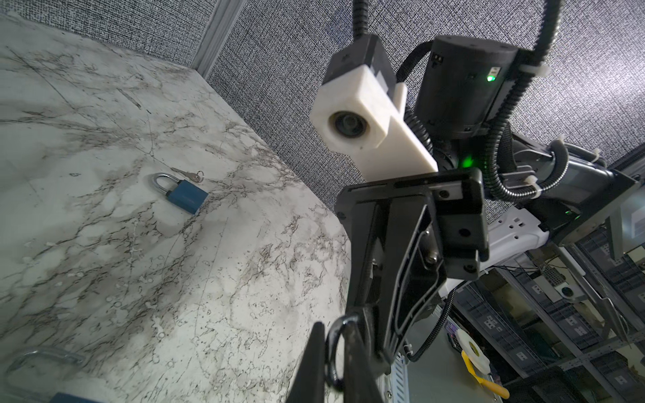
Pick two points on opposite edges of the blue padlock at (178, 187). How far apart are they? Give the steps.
Actual span ≈ 3.6 cm
Edges: (170, 201), (183, 180)
Span in pixels = sqrt((183 - 170)^2 + (201 - 180)^2) = 25 px
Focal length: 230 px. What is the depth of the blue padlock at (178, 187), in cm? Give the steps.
Distance = focal length * actual span / span in pixels = 230 * 3.6 / 25 = 33.1 cm
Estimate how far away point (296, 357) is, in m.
0.299
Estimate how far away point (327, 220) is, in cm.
62.9
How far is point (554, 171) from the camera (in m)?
0.258
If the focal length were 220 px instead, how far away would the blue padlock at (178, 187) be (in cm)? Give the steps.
Distance = focal length * actual span / span in pixels = 220 * 3.6 / 25 = 31.7 cm
